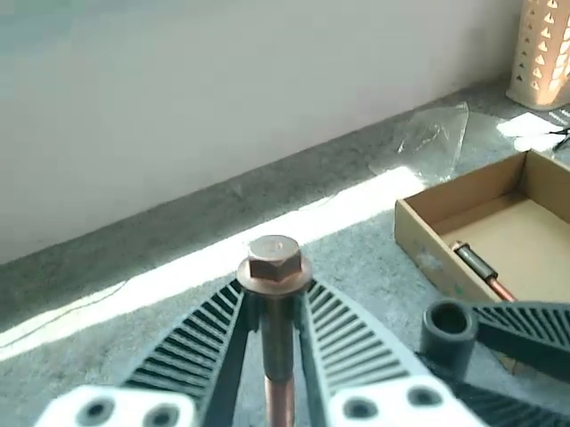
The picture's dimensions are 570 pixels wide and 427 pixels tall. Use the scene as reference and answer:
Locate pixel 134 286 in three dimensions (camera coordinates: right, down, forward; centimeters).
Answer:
(-15.1, 7.4, 40.2)

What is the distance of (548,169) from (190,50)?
14.45 inches

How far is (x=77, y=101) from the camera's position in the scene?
1.316 feet

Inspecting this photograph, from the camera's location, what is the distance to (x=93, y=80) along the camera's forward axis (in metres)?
0.40

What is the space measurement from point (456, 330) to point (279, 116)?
397 millimetres

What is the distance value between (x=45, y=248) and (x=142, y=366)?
45.8cm

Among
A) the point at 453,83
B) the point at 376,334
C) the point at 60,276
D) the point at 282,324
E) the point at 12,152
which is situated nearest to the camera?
the point at 376,334

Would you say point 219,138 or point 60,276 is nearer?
point 60,276

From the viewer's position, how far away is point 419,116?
0.52 metres

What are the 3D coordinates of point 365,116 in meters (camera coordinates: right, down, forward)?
(0.112, -0.132, 0.556)

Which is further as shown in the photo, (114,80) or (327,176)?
(327,176)

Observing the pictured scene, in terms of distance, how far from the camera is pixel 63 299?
0.40 meters

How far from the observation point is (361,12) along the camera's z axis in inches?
18.38

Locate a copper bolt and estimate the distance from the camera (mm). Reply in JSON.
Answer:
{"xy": [274, 311], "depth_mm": 111}

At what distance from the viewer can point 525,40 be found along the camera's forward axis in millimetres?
511

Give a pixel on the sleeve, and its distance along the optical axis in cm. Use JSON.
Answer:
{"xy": [452, 330], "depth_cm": 14.5}

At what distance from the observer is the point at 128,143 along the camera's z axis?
44.5cm

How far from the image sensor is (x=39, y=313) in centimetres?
39.5

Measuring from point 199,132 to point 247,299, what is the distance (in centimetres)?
38.9
